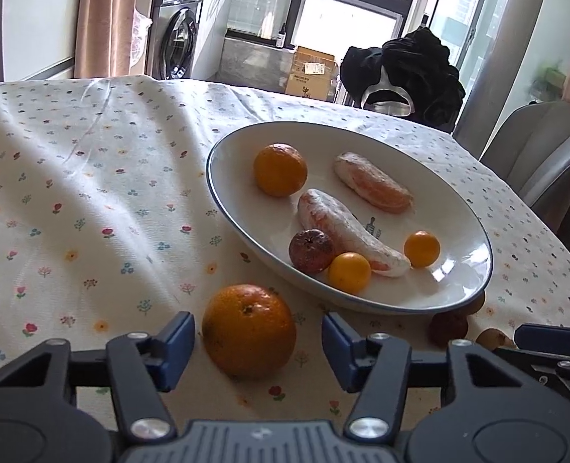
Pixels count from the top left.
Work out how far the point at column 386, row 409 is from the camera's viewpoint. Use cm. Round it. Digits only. 7
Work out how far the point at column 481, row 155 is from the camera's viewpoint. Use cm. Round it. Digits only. 125
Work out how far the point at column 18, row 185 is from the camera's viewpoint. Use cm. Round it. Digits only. 22
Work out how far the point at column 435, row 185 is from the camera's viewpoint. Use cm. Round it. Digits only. 31
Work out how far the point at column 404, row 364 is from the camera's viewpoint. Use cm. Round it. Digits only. 8
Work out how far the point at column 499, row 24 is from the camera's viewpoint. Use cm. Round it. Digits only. 102
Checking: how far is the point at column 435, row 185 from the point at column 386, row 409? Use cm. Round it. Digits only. 28
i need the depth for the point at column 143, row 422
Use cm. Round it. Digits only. 6
